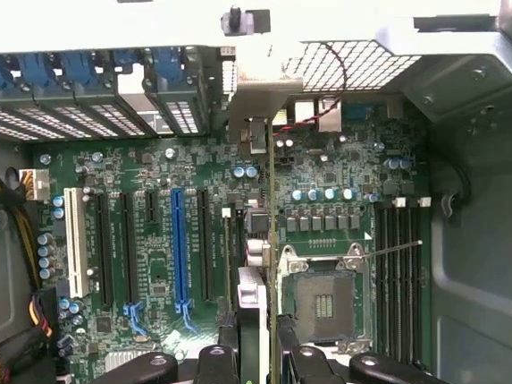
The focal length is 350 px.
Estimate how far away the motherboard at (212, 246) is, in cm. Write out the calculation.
Actual size: about 31.5 cm
Edge pixels: (40, 259), (428, 231)
Apparent size = sqrt((428 - 40)^2 + (259 - 231)^2) = 389 px
Depth = focal length * actual size / apparent size = 350 * 31.5 / 389 = 28.3 cm
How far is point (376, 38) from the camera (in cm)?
13.7
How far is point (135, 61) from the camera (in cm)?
16.9
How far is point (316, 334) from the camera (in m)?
0.288
